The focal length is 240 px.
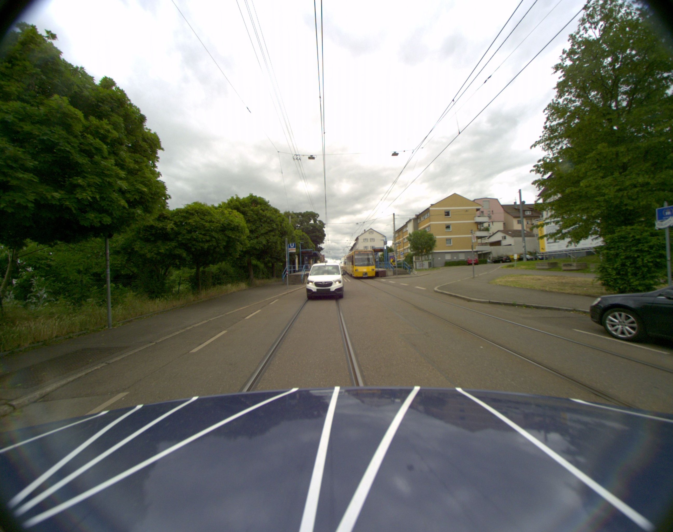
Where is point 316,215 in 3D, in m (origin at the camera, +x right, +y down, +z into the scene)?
(-5.62, -13.92, 61.93)

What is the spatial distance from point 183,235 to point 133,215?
155 inches

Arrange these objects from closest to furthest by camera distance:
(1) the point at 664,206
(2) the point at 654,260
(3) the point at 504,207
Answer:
1. (2) the point at 654,260
2. (1) the point at 664,206
3. (3) the point at 504,207

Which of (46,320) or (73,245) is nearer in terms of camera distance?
(73,245)

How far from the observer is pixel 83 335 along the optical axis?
620cm

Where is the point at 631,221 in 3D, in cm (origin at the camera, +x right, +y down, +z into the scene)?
(1096, -175, 881)

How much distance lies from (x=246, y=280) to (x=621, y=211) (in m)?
21.4

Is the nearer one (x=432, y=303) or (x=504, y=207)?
(x=432, y=303)

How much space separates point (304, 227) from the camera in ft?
189

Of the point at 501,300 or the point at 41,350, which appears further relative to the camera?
the point at 501,300

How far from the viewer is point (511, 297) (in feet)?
33.6

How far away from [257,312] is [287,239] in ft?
35.5

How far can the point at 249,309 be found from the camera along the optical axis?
9.80 m

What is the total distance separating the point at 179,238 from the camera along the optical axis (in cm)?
925

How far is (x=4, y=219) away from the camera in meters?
3.46

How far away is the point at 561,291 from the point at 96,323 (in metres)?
17.6

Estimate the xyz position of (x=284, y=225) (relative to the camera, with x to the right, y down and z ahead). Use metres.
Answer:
(-4.41, -3.58, 19.70)

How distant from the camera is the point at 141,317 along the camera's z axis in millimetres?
8273

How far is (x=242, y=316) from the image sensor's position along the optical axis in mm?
8511

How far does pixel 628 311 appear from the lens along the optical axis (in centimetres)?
443

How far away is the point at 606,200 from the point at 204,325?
14040 millimetres

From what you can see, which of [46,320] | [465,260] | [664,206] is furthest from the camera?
[465,260]

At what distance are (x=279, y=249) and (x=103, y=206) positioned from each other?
13823mm
